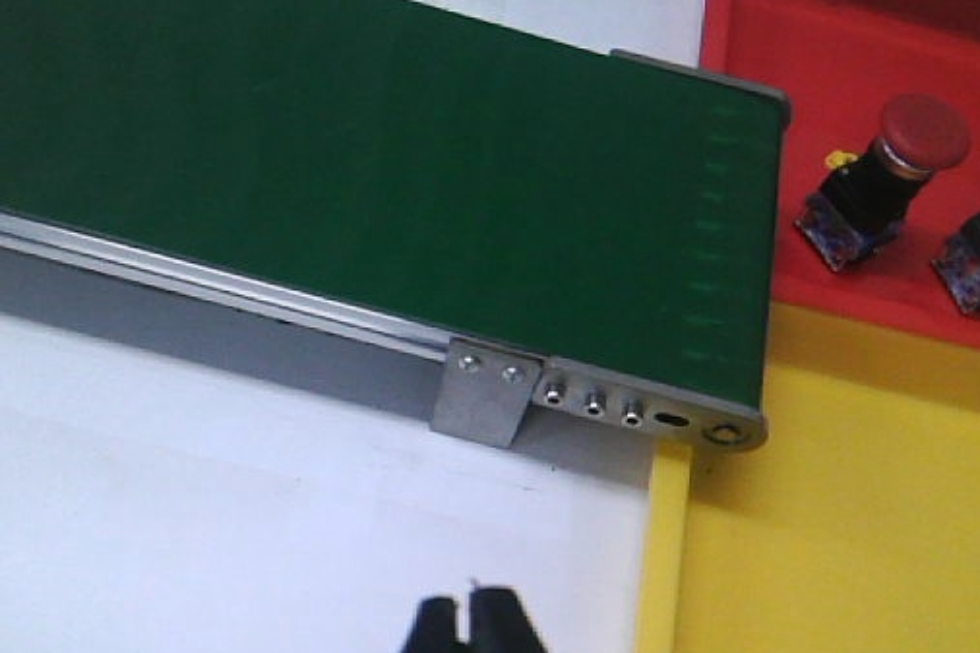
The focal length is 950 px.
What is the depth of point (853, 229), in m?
0.428
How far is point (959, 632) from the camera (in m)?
0.371
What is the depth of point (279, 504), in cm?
36.0
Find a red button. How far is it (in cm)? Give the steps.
Position in the image: (922, 128)
Edges: (882, 131), (969, 131)
Span in pixels = 969 - 882 = 87 px
Physical span: about 3.6 cm
Depth = focal length * physical span / span in pixels = 950 * 3.6 / 87 = 39.3 cm
